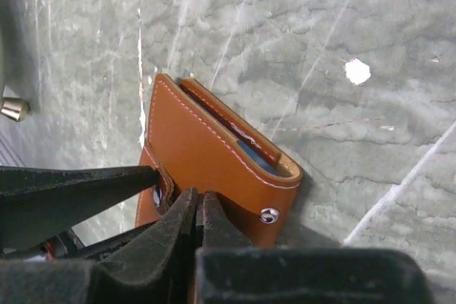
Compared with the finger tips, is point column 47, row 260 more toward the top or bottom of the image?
Point column 47, row 260 is nearer the bottom of the image than the finger tips.
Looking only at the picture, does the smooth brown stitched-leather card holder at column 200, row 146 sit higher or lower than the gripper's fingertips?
The smooth brown stitched-leather card holder at column 200, row 146 is higher in the picture.
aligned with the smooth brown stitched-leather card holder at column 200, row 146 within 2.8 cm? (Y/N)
Y
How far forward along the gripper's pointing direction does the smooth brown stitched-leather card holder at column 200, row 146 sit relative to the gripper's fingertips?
11 mm more.
